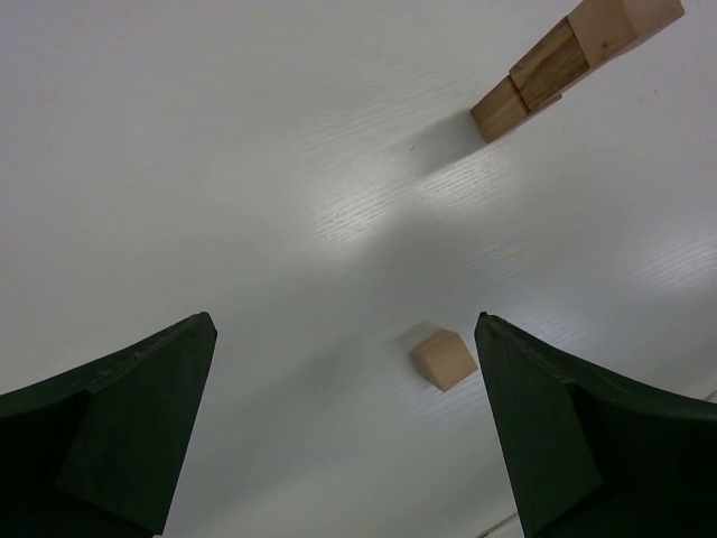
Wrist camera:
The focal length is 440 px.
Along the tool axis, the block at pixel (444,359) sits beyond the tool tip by 2.4 inches.
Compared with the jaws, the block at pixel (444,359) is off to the right.
